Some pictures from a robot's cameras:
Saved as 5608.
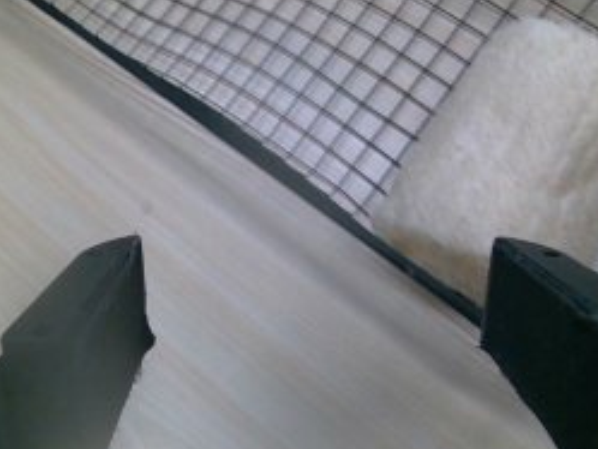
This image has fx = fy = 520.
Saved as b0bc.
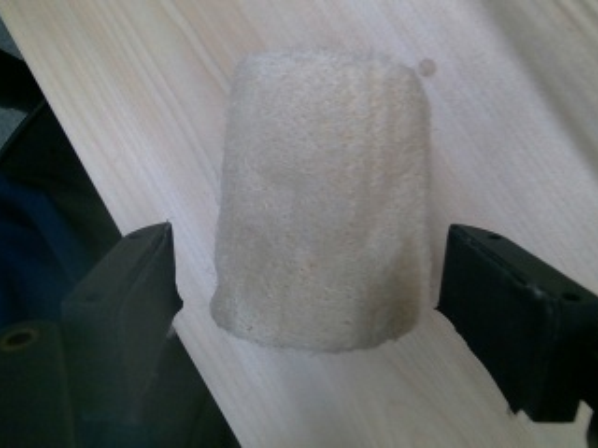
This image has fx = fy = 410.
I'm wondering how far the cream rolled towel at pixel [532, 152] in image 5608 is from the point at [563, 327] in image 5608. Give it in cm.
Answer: The distance is about 8.5cm.
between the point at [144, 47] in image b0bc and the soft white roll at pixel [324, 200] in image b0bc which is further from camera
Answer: It's the point at [144, 47] in image b0bc.
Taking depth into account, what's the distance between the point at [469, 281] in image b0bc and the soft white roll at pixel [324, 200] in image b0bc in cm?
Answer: Estimated: 3.7cm.
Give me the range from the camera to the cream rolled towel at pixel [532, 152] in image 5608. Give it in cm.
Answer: Approximately 15.1cm.
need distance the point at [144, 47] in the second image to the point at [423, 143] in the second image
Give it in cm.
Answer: 13.9cm
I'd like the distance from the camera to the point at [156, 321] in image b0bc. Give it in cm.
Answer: Its depth is about 8.2cm.
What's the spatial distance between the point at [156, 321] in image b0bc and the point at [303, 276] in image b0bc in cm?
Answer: ~3.6cm
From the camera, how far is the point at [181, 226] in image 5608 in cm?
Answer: Depth: 24.1cm.
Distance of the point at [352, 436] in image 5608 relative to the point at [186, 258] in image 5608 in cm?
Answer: Roughly 10.5cm in a straight line.
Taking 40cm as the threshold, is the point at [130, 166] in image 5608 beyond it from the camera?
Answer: No.
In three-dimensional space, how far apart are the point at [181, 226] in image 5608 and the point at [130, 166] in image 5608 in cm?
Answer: I'd say 4.3cm.
